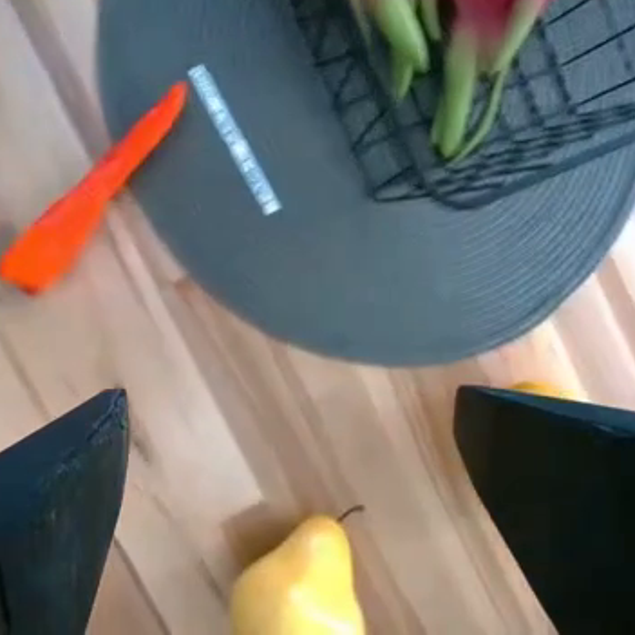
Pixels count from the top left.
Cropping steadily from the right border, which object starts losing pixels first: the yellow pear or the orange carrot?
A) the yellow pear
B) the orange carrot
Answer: A)
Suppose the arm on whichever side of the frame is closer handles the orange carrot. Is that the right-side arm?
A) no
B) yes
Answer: A)
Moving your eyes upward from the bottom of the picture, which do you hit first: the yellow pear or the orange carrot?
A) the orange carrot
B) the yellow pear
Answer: B)
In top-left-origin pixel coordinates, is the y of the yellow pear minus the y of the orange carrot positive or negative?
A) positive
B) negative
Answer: A)
